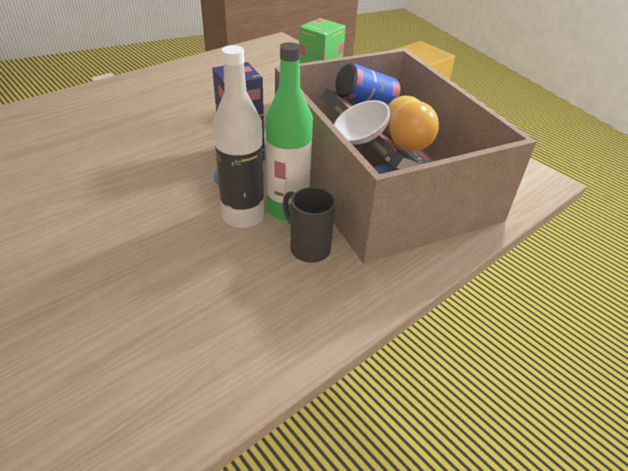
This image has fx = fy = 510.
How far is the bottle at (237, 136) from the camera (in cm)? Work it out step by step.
Real span ≈ 7.2 cm
Edges: (215, 137), (262, 135)
Apparent span = √((262 - 215)² + (137 - 135)²) = 47 px
Distance = focal length · real span / apparent span = 510 · 7.2 / 47 = 78.1 cm
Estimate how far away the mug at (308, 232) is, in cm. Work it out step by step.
Real span ≈ 12.1 cm
Edges: (308, 188), (308, 262)
Apparent span = 262 - 188 = 74 px
Distance = focal length · real span / apparent span = 510 · 12.1 / 74 = 83.4 cm
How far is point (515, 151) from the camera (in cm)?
81.4
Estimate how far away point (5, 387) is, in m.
0.641
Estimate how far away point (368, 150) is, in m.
1.088
